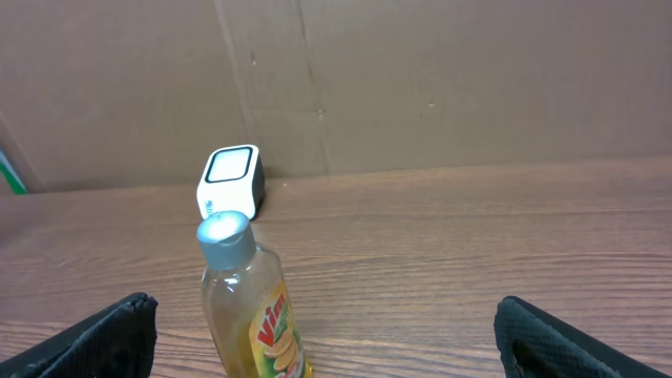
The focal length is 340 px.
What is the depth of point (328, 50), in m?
0.561
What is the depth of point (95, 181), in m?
0.810
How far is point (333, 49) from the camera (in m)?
0.559
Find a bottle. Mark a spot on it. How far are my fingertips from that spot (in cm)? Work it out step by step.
Where the fingertips would meet: at (332, 312), depth ≈ 9.5 cm
Bottle: at (246, 297), depth ≈ 20.3 cm
Ahead = object depth − fingertip depth = 20.3 − 9.5 = 10.8 cm
Right of the fingertips ≈ -5.2 cm
Down from the fingertips ≈ 3.1 cm
Straight-line distance = √(ahead² + right² + down²) = √(10.8² + (-5.2)² + 3.1²) = 12.4 cm
